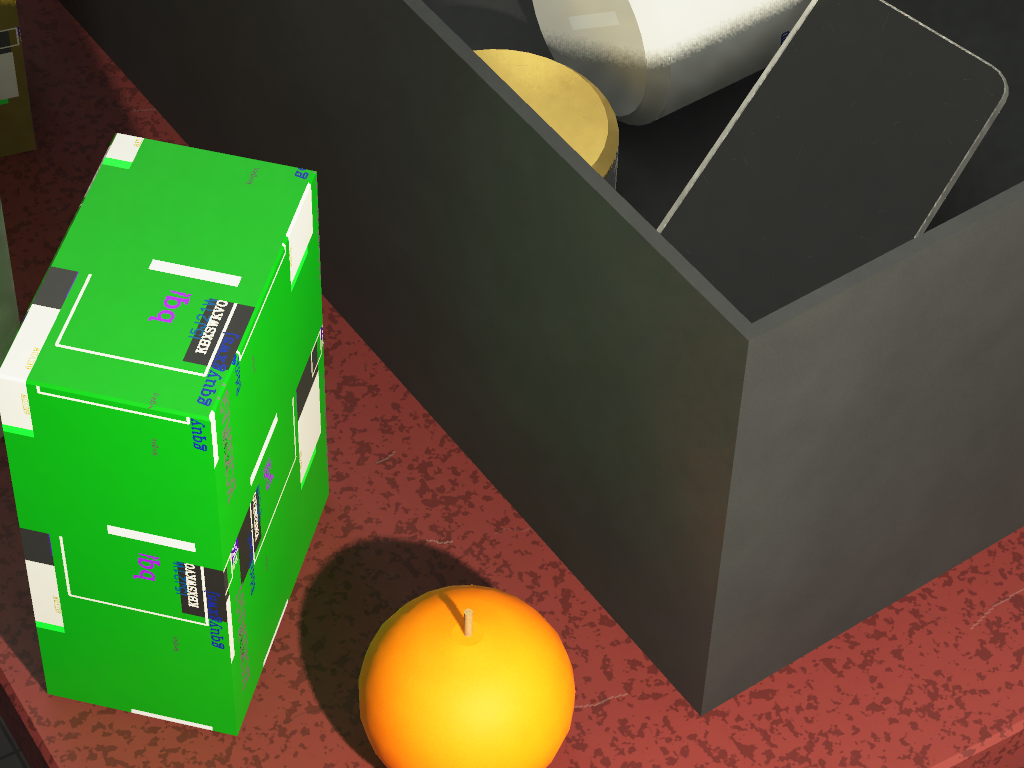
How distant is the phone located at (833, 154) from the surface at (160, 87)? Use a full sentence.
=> The distance of the surface at (160, 87) from the phone located at (833, 154) is about 24.5 cm.
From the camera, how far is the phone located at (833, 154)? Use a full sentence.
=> From the look of it, the phone located at (833, 154) is 97.6 cm from the camera.
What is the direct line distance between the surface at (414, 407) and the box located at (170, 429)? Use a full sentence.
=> In the real scene, the surface at (414, 407) and the box located at (170, 429) are separated by 20.1 cm, point to point.
